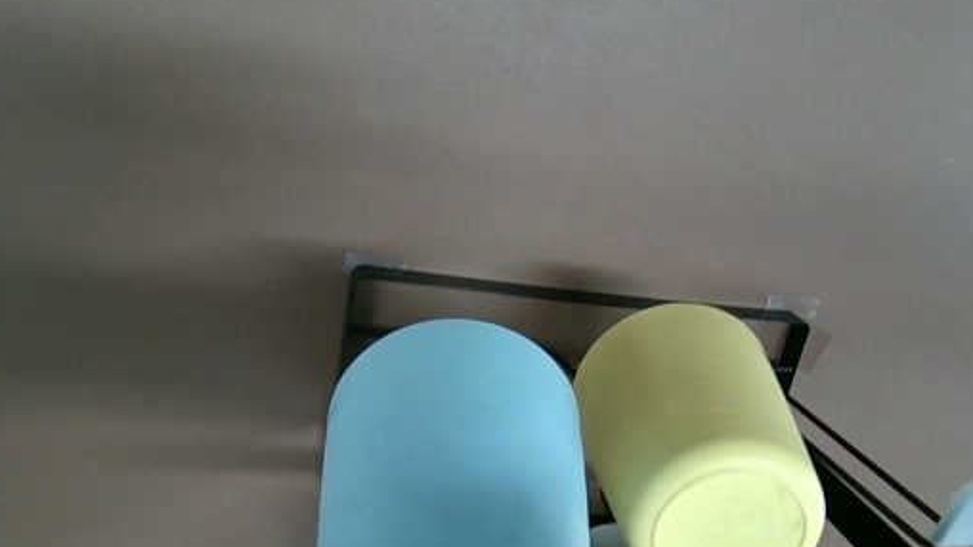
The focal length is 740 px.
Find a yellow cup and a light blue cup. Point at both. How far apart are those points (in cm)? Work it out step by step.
Yellow cup: at (704, 448), depth: about 20.6 cm
Light blue cup: at (448, 544), depth: about 13.9 cm
Offset across the image: about 6.7 cm
Depth offset = 20.6 - 13.9 = 6.7 cm
Total distance = sqrt(offset across the image^2 + depth offset^2) = sqrt(6.7^2 + 6.7^2) = 9.5 cm
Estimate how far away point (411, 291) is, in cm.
32.8
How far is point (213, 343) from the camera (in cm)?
32.0
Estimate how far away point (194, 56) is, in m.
0.274
